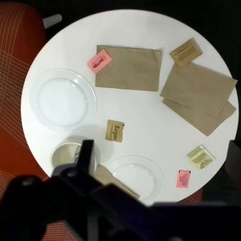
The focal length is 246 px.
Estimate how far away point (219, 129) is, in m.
0.68
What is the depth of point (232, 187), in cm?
161.4
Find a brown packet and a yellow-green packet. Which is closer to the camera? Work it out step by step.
Brown packet: at (186, 53), depth ≈ 60.5 cm
Yellow-green packet: at (200, 157), depth ≈ 71.9 cm
Compare the depths: 60.5 < 71.9
Closer: brown packet
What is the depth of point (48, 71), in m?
0.65
